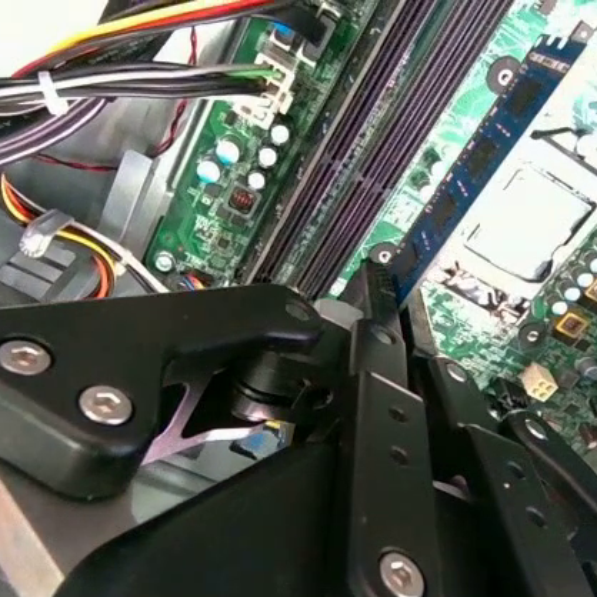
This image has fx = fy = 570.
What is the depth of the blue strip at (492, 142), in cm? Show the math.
True span ≈ 7.0 cm
Endpoints: (394, 282), (559, 47)
Span in the image = √((559 − 394)² + (282 − 47)²) = 287 px
Depth = focal length × true span ÷ span in the image = 570 × 7.0 ÷ 287 = 13.9 cm
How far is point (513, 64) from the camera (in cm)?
18.5
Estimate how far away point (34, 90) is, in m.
0.132
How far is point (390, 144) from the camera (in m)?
0.194
